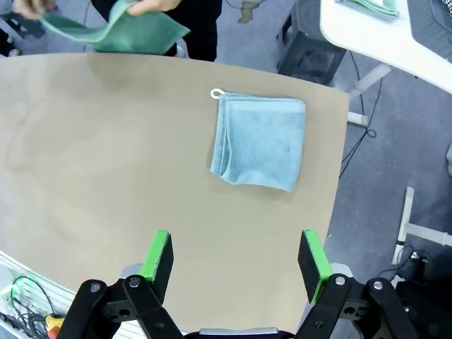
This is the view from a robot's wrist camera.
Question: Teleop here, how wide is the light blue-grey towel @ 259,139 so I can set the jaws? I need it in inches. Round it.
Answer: 7 inches

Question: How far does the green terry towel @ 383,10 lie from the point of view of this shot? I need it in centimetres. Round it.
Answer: 48 centimetres

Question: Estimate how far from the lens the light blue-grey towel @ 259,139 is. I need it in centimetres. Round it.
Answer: 49 centimetres

